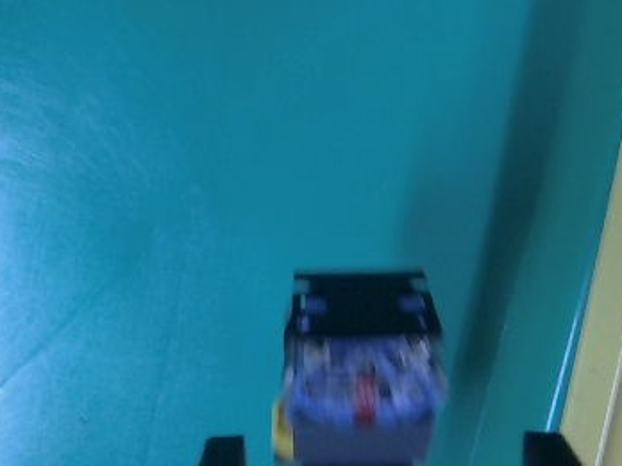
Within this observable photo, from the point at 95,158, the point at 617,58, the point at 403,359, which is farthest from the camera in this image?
the point at 95,158

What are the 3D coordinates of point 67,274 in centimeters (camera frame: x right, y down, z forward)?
(-7.7, 1.3, 26.5)

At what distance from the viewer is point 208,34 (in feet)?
0.826

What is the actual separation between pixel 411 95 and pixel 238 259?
0.246 ft

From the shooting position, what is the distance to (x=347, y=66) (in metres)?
0.254

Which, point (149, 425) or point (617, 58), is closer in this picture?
point (617, 58)

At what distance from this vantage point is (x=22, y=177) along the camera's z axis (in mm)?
259

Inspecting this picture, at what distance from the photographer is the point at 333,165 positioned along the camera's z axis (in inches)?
10.23

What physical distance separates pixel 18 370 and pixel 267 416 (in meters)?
0.081

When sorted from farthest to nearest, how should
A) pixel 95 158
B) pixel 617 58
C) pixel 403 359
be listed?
pixel 95 158 → pixel 617 58 → pixel 403 359

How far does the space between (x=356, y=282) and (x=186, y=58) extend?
9.1 centimetres

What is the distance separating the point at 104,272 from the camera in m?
0.264

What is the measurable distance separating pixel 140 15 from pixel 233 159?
0.052 meters

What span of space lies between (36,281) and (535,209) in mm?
159

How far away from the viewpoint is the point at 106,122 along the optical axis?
25.6 cm

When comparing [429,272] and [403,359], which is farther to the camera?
[429,272]

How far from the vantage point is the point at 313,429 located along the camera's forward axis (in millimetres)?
191

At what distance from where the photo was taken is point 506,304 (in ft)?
0.882

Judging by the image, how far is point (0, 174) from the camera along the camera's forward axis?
0.259 meters

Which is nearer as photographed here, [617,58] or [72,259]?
[617,58]

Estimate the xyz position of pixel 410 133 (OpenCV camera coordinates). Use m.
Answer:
(0.031, -0.031, 0.258)

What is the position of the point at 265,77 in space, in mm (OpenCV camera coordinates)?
(-14, -48, 254)

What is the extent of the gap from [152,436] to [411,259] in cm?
10.2
